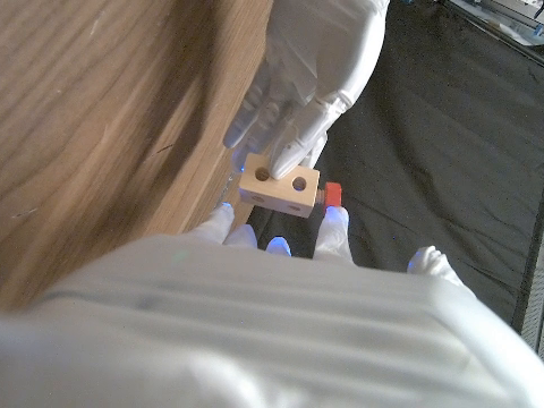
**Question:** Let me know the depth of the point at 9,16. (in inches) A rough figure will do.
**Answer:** 5in

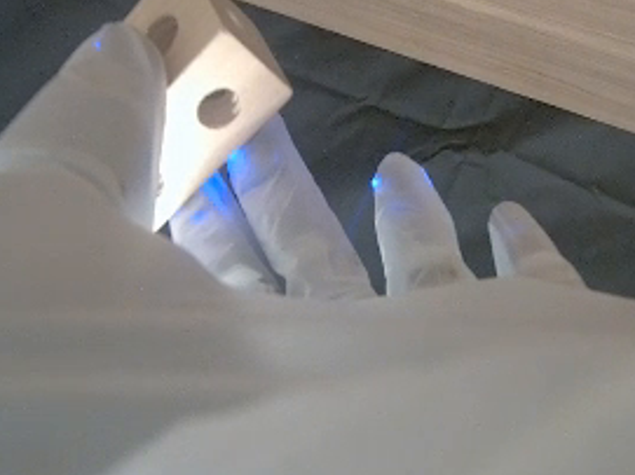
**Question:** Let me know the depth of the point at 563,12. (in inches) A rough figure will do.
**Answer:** 12in

